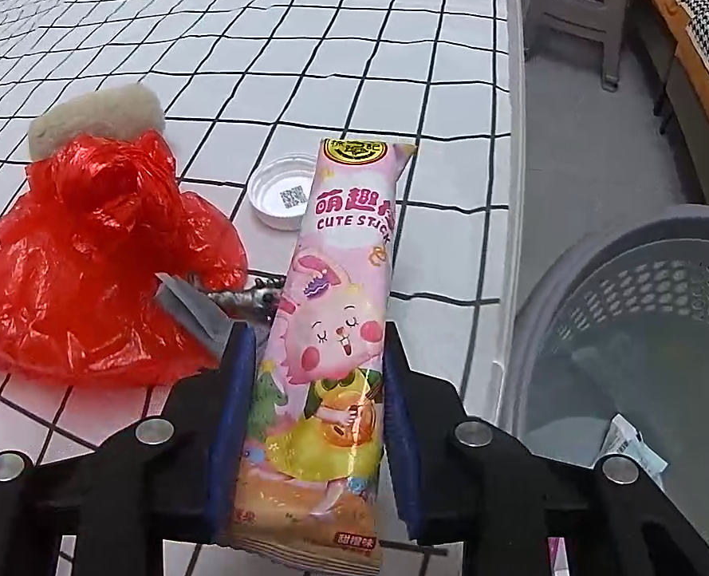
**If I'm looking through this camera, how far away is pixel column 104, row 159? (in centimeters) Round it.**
That's 14 centimeters.

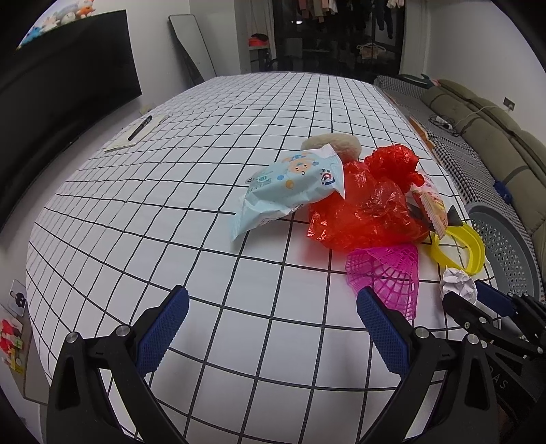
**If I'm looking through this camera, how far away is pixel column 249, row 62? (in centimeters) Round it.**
That's 196 centimeters.

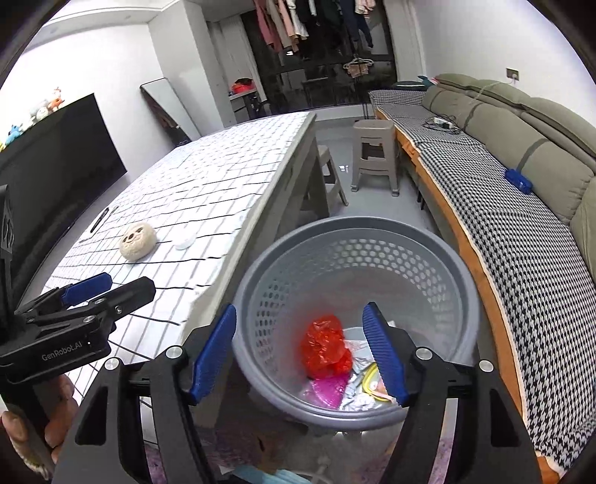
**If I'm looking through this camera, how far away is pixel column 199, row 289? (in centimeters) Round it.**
That's 23 centimeters.

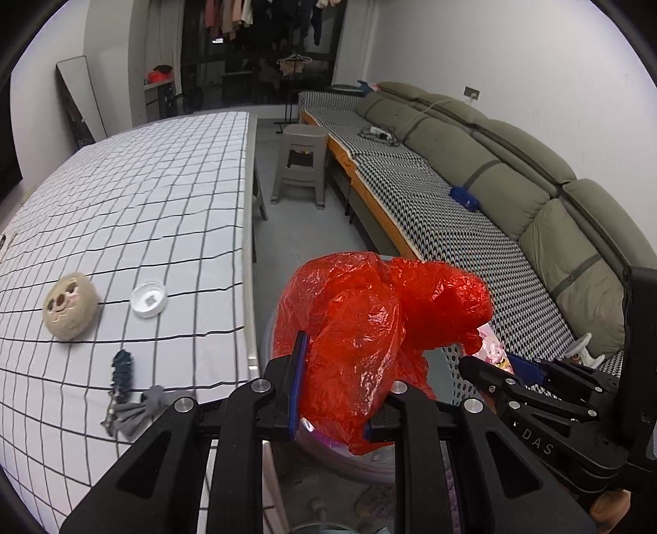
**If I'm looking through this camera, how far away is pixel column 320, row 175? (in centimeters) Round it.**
That's 155 centimeters.

